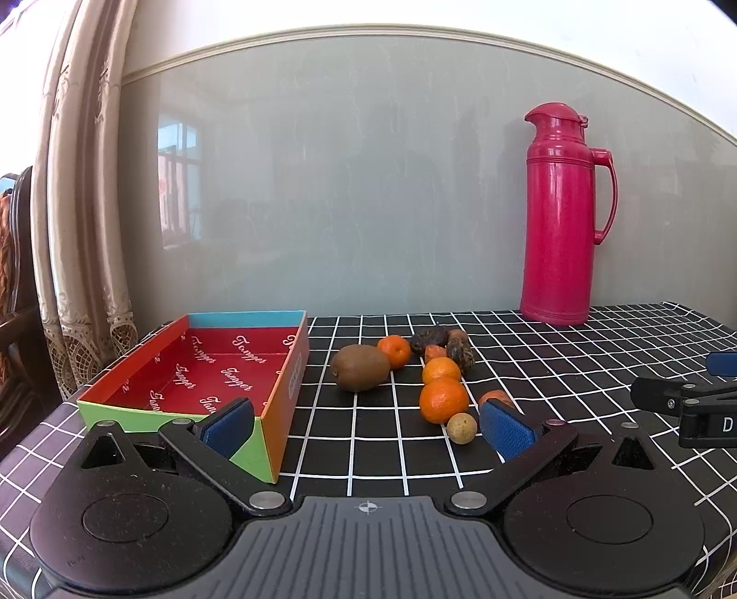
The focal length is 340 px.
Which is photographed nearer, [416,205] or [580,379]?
[580,379]

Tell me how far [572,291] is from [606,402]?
0.26 meters

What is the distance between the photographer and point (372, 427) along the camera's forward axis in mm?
285

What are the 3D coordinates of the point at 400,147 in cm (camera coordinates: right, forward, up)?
(5.5, 54.3, 29.5)

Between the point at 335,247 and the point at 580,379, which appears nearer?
the point at 580,379

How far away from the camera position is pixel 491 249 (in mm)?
594

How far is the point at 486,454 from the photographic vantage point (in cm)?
24.4

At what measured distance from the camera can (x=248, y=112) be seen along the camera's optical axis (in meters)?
0.52

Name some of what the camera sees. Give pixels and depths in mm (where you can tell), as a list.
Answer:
- cardboard box (295, 369)
- pink thermos (560, 217): 477 mm
- small mandarin (394, 352): 379 mm
- small tan round fruit (462, 427): 248 mm
- checked tablecloth (576, 369): 366 mm
- kiwi (360, 367): 328 mm

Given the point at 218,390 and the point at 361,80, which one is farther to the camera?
the point at 361,80

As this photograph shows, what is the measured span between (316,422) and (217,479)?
23.5 centimetres

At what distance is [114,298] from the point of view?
52.0 cm

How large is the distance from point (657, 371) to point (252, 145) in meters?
0.73

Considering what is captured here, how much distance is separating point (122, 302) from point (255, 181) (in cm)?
34.4

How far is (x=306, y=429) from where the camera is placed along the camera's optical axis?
0.28m

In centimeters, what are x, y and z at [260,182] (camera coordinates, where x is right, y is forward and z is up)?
(-19.2, 55.5, 23.8)

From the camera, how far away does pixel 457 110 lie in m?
0.52

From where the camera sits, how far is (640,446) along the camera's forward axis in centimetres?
6.9
